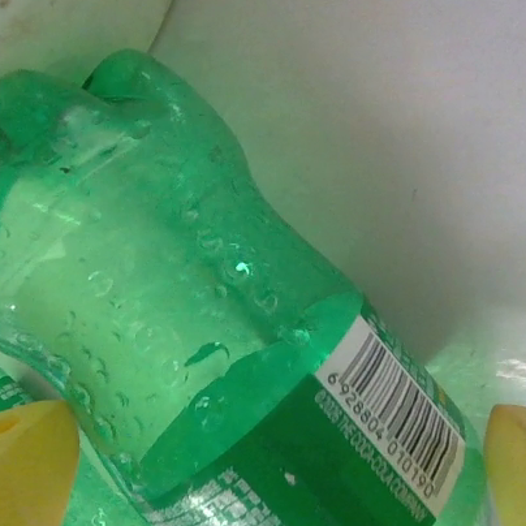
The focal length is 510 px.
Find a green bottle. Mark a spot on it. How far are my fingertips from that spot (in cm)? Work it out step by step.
Where the fingertips would meet: pixel (282, 428), depth ≈ 9.4 cm
Green bottle: pixel (108, 242), depth ≈ 8.1 cm
Ahead = object depth - fingertip depth = 8.1 - 9.4 = -1.3 cm
Right of the fingertips ≈ -2.8 cm
Down from the fingertips ≈ -3.4 cm
Distance = sqrt(ahead^2 + right^2 + down^2) = sqrt((-1.3)^2 + (-2.8)^2 + (-3.4)^2) = 4.6 cm
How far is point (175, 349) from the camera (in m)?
0.079
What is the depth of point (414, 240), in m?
0.113
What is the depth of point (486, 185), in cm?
10.3
